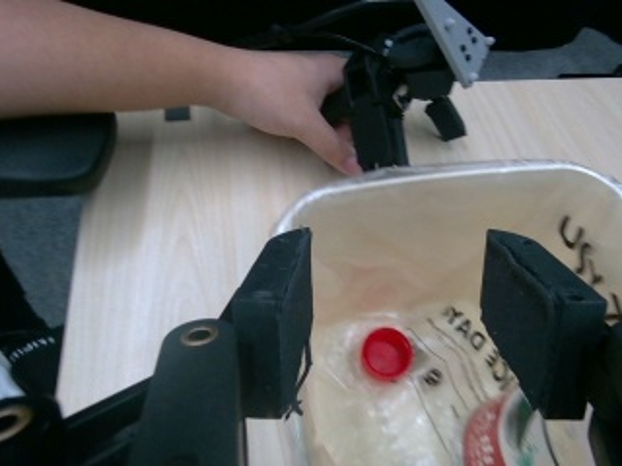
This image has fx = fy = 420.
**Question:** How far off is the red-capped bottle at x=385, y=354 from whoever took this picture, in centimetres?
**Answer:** 26.8cm

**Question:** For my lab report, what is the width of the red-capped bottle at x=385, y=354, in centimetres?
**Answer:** 3.3cm

